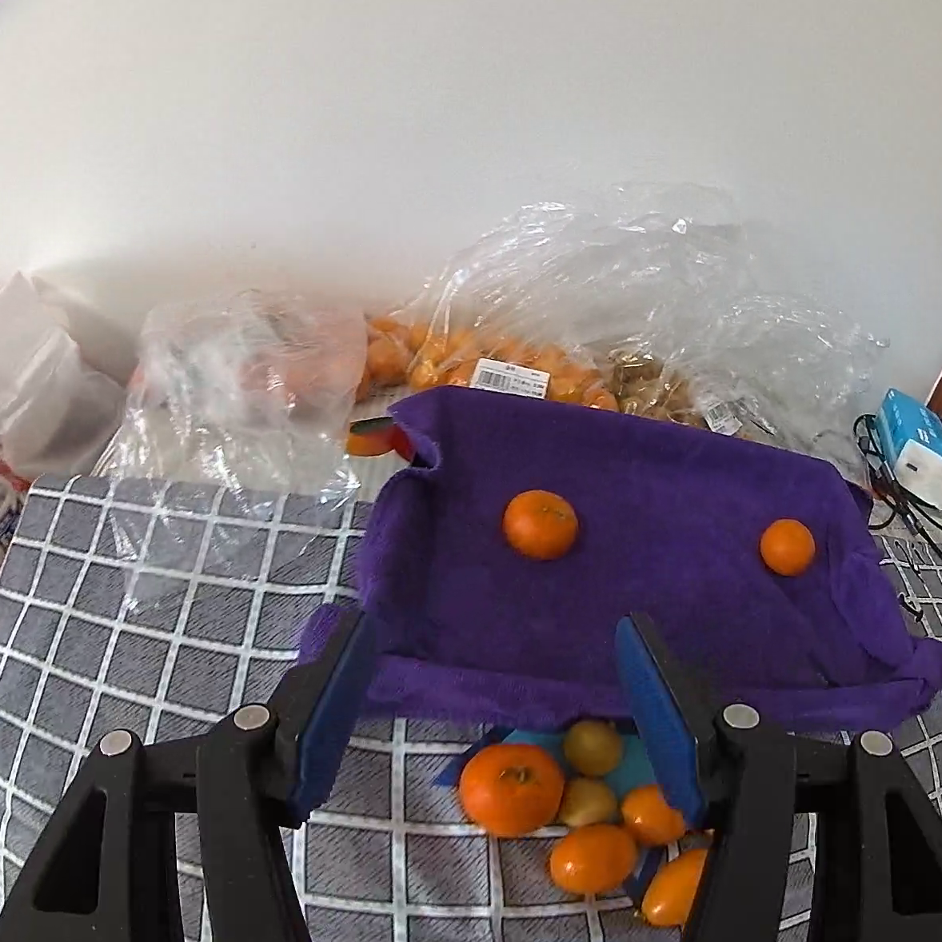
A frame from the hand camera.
- the big orange located at (541, 525) real width (mm): 42
- the big orange located at (541, 525) distance to camera (mm): 265
- measured depth of the purple towel located at (492, 633) (mm): 243
- measured distance the purple towel located at (492, 633) to the big orange located at (541, 525) (mm): 64
